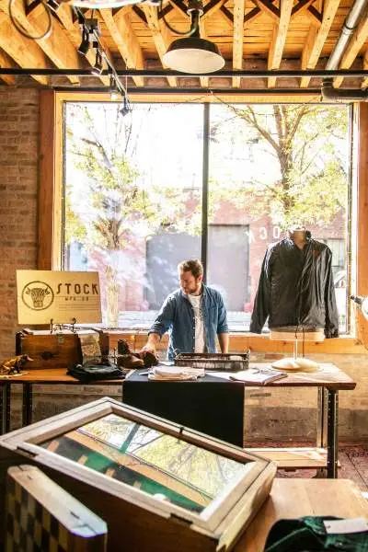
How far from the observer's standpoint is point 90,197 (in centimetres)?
599

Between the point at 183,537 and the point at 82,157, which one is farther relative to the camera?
the point at 82,157

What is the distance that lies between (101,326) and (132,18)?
9.58 feet

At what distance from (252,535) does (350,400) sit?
4438 mm

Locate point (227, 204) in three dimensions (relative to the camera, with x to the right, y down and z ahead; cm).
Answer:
(45, -73, 597)

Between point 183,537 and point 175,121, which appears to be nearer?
point 183,537

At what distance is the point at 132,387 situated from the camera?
3666mm

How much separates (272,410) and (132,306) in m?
1.75

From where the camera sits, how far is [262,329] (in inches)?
227

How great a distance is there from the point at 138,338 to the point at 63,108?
2472mm

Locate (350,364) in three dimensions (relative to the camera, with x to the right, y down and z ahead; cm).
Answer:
(161, 86, 566)

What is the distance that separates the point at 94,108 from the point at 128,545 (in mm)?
5397

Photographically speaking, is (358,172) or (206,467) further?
(358,172)

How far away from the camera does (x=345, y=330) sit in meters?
5.81

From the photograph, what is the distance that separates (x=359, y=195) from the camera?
568cm

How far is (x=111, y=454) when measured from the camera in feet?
5.05

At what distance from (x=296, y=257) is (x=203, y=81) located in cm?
197

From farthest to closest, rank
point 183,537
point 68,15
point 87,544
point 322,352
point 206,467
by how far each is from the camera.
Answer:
1. point 322,352
2. point 68,15
3. point 206,467
4. point 183,537
5. point 87,544

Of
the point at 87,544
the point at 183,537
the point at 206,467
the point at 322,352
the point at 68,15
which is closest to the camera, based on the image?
the point at 87,544

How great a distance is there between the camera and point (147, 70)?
540cm

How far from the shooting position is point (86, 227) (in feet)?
19.7

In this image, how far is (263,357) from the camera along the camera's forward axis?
5.71 m

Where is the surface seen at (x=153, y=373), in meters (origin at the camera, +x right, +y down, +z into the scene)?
(-0.20, 0.64, 3.87)
